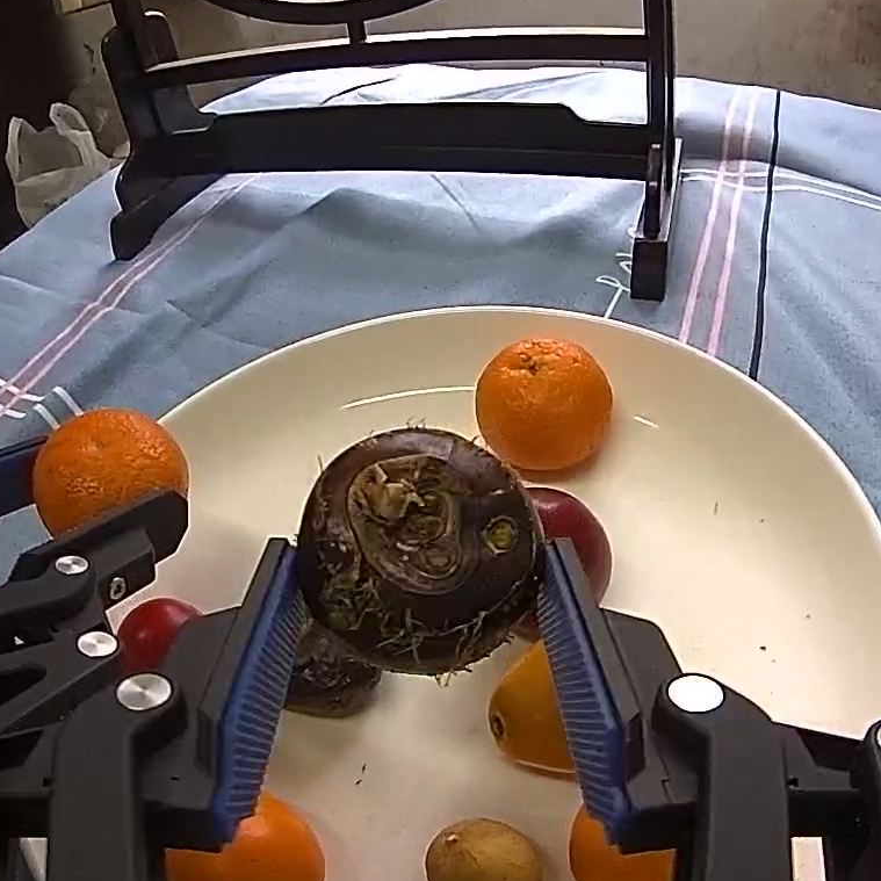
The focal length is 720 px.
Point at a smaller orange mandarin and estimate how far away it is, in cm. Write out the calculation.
Location: (543, 402)
Endpoints: (494, 354), (596, 456)
Apparent span = sqrt((596 - 494)**2 + (456 - 354)**2) = 144 px
Real span ~ 4.7 cm
Depth = focal length * real span / apparent span = 720 * 4.7 / 144 = 23.5 cm
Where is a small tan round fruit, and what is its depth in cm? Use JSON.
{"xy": [483, 871], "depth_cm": 12.7}
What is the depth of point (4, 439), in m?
0.31
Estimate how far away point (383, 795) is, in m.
0.17
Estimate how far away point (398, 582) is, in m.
0.11
